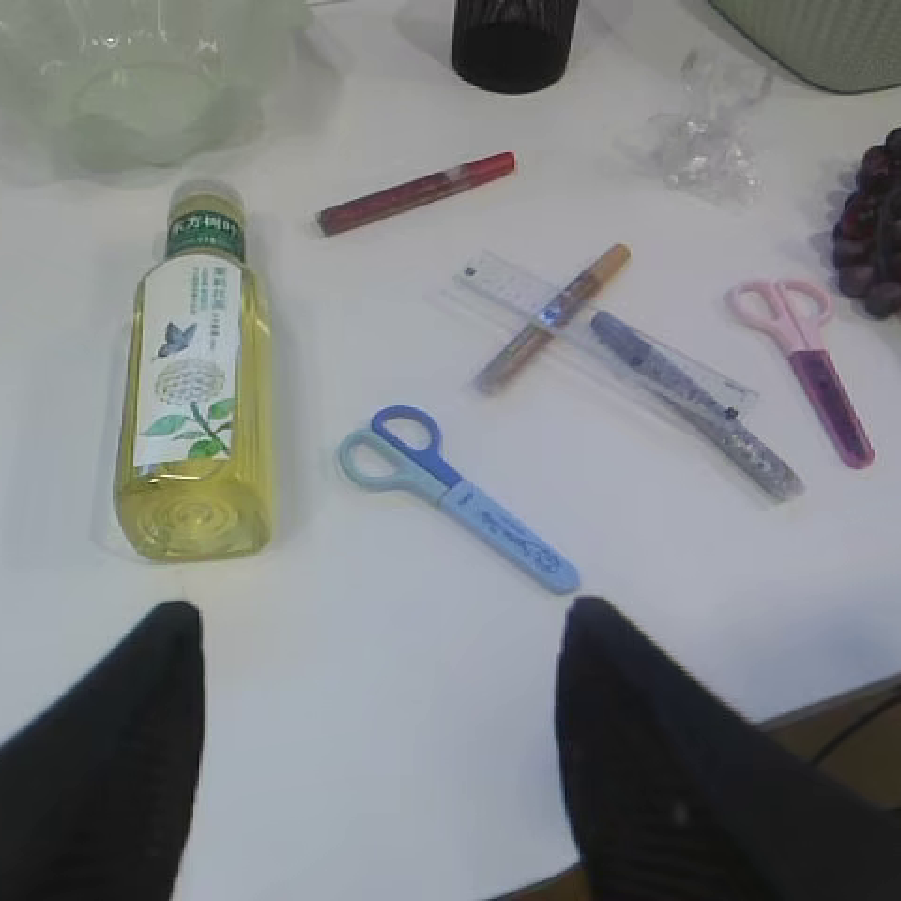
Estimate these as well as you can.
tcp to the bottle at x=194, y=492 along the approach axis, how far
No need to be exact.
About 9 inches.
the depth at the scissors at x=423, y=473? No need to be exact.
About 17 inches.
Fingertips to the gold glue pen at x=560, y=310, what's the distance? No need to be exact.
About 15 inches.
Does reaching the bottle at x=194, y=492 mean moving the hand left or right?
Left.
